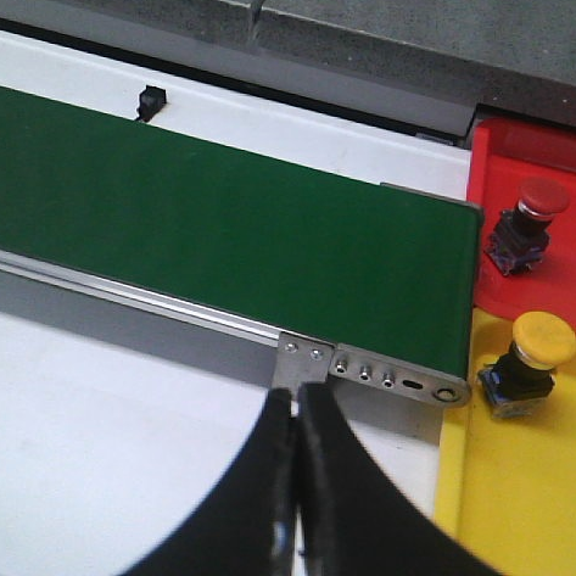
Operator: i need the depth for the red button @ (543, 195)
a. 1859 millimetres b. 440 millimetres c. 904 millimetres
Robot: b. 440 millimetres
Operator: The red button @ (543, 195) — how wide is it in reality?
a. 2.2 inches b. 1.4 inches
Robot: b. 1.4 inches
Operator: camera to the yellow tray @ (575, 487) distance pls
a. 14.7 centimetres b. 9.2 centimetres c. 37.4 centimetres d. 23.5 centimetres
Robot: c. 37.4 centimetres
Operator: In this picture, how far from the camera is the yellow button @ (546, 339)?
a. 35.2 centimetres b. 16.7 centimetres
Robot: a. 35.2 centimetres
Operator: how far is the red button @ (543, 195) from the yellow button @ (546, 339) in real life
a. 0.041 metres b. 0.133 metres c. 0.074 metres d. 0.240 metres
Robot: b. 0.133 metres
